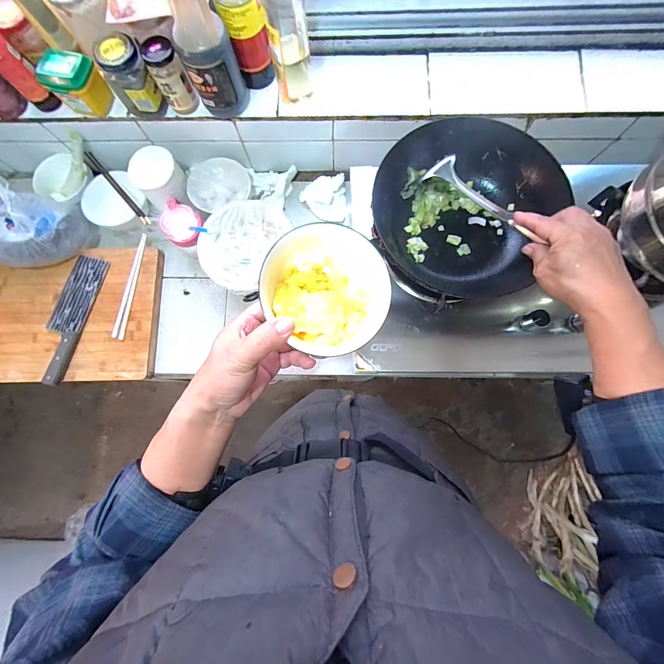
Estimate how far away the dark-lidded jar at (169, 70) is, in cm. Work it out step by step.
Edge pixels: (149, 37), (188, 115)
Actual span ≈ 15.8 cm
Span in the image = √((188 − 149)² + (115 − 37)²) = 87 px
Focal length ≈ 300 px
Depth = focal length × actual span / span in the image = 300 × 15.8 / 87 = 54.5 cm
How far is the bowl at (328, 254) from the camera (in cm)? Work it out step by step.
Edge pixels: (324, 222), (324, 358)
Actual span ≈ 14.0 cm
Span in the image = 358 − 222 = 136 px
Depth = focal length × actual span / span in the image = 300 × 14.0 / 136 = 30.9 cm
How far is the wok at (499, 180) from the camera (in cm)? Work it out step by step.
Edge pixels: (371, 204), (574, 204)
Actual span ≈ 33.5 cm
Span in the image = 574 − 371 = 203 px
Depth = focal length × actual span / span in the image = 300 × 33.5 / 203 = 49.5 cm
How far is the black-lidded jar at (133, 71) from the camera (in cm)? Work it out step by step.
Edge pixels: (108, 35), (152, 118)
Actual span ≈ 16.8 cm
Span in the image = √((152 − 108)² + (118 − 35)²) = 94 px
Depth = focal length × actual span / span in the image = 300 × 16.8 / 94 = 53.6 cm
